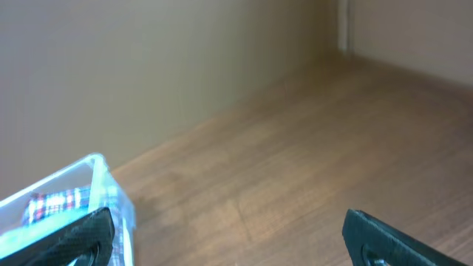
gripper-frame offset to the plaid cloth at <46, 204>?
left by 30.9cm, down by 19.8cm and forward by 23.1cm

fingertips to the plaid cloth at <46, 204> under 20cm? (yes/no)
no

